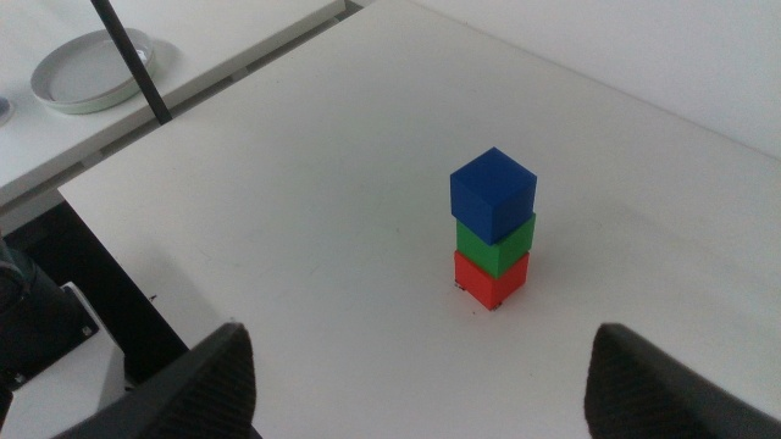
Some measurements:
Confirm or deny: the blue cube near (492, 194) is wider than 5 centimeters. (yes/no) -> Yes
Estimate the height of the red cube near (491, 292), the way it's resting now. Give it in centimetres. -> ~5.1 centimeters
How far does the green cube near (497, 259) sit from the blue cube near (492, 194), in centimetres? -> ~6.9 centimeters
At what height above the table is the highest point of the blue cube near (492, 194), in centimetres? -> ~15.4 centimeters
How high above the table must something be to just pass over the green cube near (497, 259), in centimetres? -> ~10.4 centimeters
